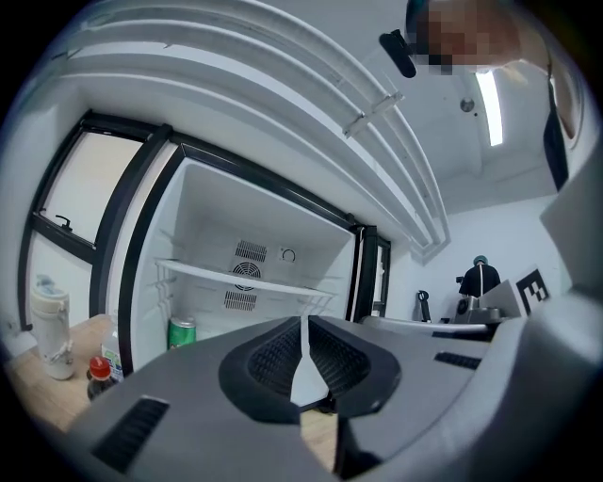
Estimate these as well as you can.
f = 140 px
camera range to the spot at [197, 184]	194 mm
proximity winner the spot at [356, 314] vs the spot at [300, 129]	The spot at [356, 314]
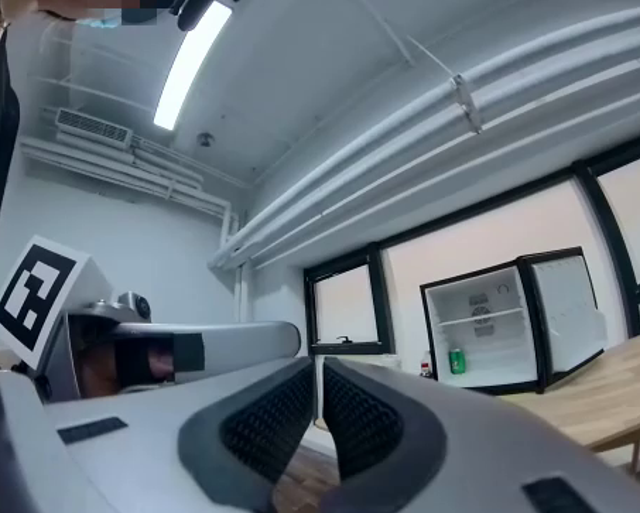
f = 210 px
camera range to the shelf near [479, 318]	801 mm
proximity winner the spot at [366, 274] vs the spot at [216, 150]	The spot at [366, 274]
